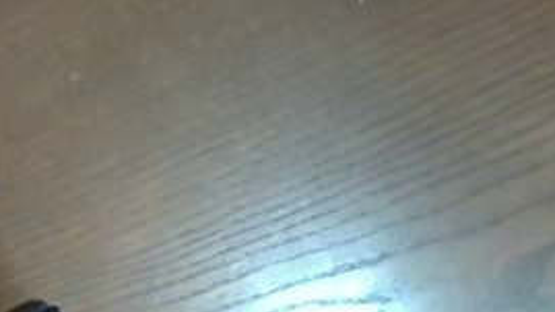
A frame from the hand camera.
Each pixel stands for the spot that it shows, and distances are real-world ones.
The estimated distance from the spot at (459, 166) to the spot at (40, 17) is 18.0 cm.
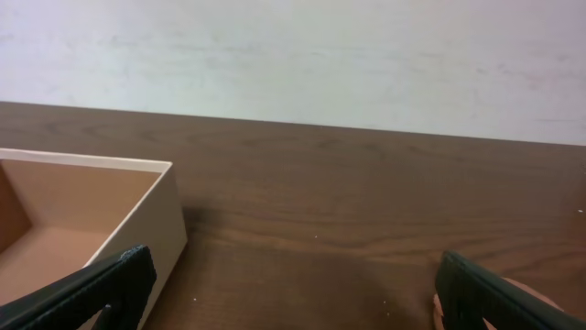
The estimated distance from the spot at (443, 292) to the spot at (62, 173) is 33.0 cm.
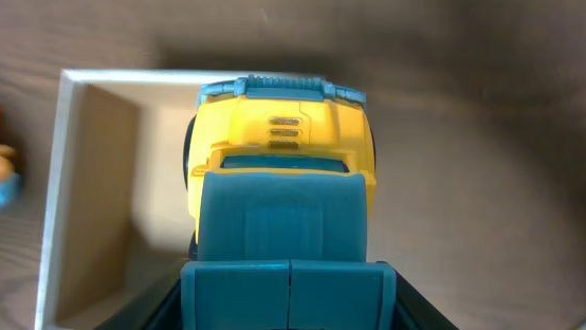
The estimated distance from the spot at (582, 135) to the spot at (161, 31) is 39.9 cm.
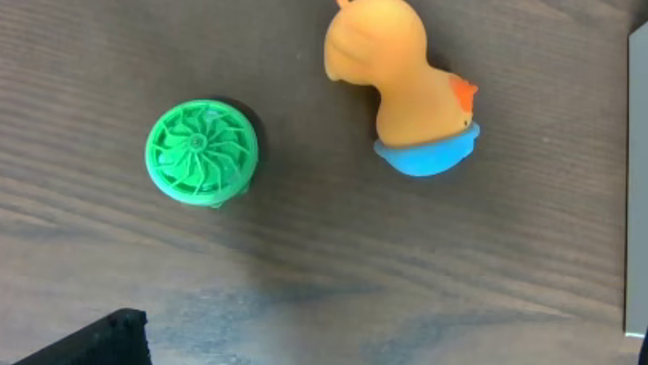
The estimated distance from the spot at (143, 38) to the spot at (308, 356) is 19.0 cm.
